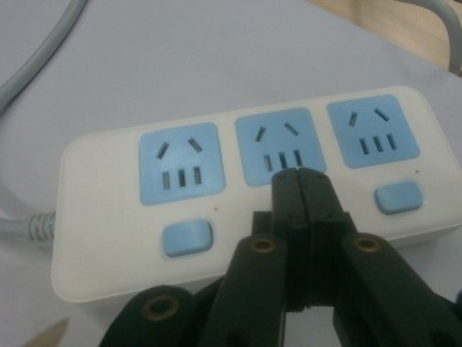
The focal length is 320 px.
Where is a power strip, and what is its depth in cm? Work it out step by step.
Position in the image: (165, 185)
Edges: (57, 225), (455, 159)
Span in pixels = sqrt((455 - 57)**2 + (225 - 159)**2) = 403 px
Actual span ~ 16.3 cm
Depth = focal length * actual span / span in pixels = 320 * 16.3 / 403 = 12.9 cm
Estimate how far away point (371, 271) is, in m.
0.062
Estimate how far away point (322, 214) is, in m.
0.079
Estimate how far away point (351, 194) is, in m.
0.125
